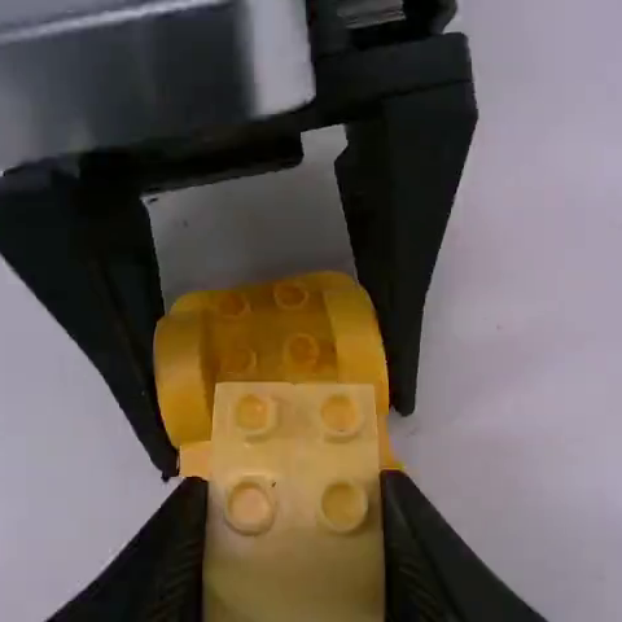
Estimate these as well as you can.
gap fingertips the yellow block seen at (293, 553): 9 mm
